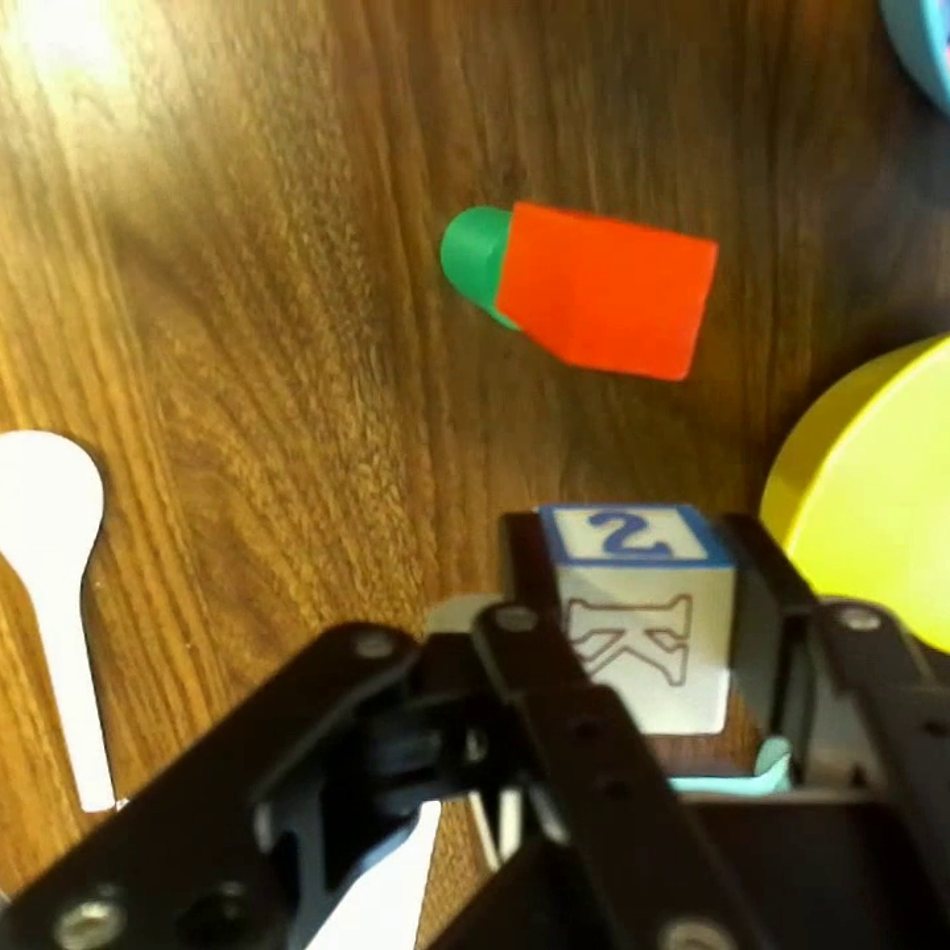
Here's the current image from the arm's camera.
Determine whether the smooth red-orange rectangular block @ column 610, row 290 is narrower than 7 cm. yes
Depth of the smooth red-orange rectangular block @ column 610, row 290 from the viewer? 20.2 cm
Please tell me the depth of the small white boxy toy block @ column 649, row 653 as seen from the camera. 15.5 cm
